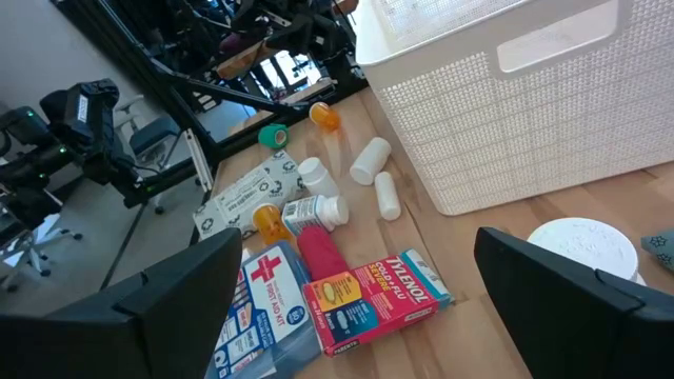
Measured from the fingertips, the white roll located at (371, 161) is 40 centimetres away.
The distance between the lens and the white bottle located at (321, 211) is 45 centimetres.
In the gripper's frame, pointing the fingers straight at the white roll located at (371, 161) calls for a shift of 4 centimetres right and 8 centimetres down.
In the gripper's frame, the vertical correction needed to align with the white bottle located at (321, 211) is 13 centimetres down.
